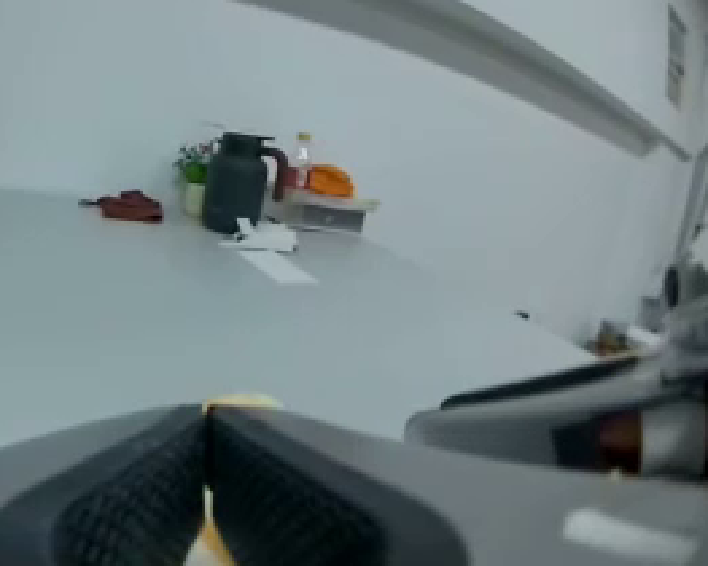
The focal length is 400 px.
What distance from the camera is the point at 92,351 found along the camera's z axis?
30.1cm

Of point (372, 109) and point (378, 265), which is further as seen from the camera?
point (372, 109)

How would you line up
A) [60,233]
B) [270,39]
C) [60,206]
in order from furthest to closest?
1. [270,39]
2. [60,206]
3. [60,233]

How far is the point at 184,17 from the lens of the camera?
0.775 m

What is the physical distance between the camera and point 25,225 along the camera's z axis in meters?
0.502

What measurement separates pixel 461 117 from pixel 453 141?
89 millimetres

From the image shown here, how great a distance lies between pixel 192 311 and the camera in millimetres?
438

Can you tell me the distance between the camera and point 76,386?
257 mm

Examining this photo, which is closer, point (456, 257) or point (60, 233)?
point (60, 233)

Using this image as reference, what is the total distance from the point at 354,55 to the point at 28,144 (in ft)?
2.984

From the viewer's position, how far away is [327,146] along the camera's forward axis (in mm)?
1118

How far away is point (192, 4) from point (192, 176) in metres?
0.435

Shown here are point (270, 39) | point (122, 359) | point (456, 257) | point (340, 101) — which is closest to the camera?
point (122, 359)

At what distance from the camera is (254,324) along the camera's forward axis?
0.456 m

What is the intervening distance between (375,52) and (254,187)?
0.640m

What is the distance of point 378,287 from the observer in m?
0.716

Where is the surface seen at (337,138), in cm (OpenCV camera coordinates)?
(-3.0, -40.2, 112.9)

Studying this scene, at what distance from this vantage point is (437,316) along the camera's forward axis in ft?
2.131

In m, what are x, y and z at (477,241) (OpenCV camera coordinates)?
(0.469, -0.147, 1.621)

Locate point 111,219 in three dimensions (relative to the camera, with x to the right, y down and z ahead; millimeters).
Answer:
(-454, -112, 673)

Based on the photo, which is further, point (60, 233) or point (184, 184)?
point (184, 184)

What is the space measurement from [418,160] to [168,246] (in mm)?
932

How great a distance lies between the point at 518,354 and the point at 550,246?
1.548m
